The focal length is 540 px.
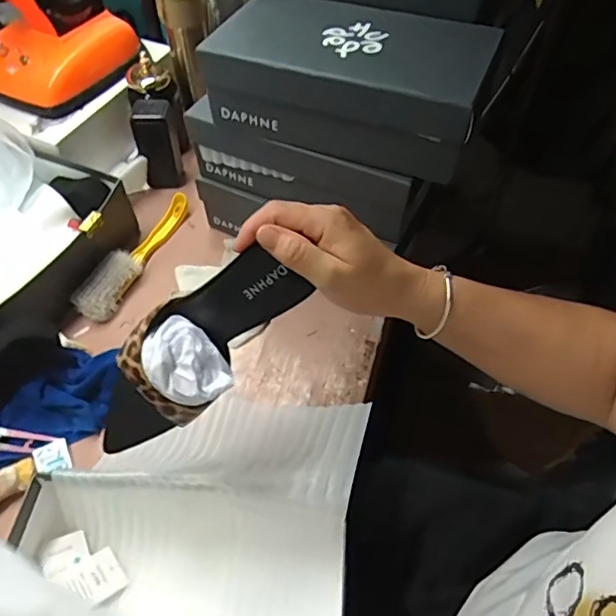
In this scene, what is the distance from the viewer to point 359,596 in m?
0.498

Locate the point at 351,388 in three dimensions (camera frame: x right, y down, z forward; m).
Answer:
(0.052, 0.096, 0.643)

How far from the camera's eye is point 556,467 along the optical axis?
1.055m

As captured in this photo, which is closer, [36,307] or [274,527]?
[274,527]

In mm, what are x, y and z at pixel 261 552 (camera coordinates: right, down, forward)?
(-44, 230, 509)

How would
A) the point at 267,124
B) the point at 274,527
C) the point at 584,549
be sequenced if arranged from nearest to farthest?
the point at 584,549, the point at 274,527, the point at 267,124

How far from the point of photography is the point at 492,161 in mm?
996

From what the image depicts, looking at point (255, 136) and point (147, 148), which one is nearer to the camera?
point (255, 136)

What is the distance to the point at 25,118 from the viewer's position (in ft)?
2.614

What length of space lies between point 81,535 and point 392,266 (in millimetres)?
415

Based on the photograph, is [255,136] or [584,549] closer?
[584,549]

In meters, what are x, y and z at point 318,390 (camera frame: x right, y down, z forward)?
(0.012, 0.098, 0.646)

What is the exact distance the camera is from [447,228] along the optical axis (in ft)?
3.544

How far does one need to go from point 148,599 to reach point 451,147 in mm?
520

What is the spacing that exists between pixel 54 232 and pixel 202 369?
1.523 feet

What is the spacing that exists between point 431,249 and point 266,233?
801 millimetres

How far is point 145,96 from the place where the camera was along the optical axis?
816 millimetres

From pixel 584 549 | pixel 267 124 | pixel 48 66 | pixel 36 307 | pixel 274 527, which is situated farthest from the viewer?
pixel 48 66

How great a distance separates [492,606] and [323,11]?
0.612m

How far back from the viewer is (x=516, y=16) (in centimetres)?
74.7

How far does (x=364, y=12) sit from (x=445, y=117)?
0.619 ft

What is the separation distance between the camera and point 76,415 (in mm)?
625

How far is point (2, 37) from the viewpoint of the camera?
782mm
